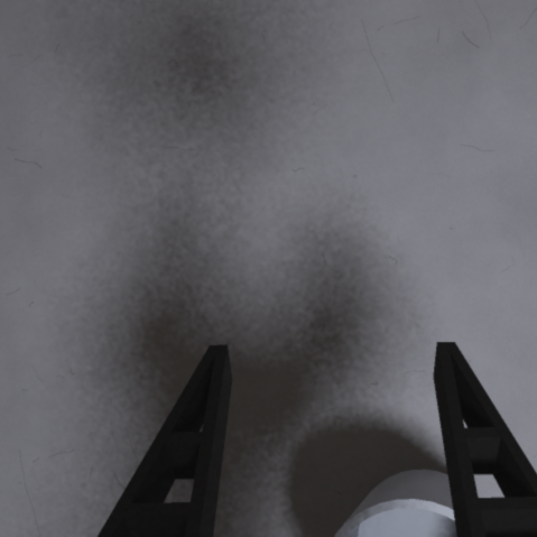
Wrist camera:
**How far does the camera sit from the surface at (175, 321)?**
38.5 cm

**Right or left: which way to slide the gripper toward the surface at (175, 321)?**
left

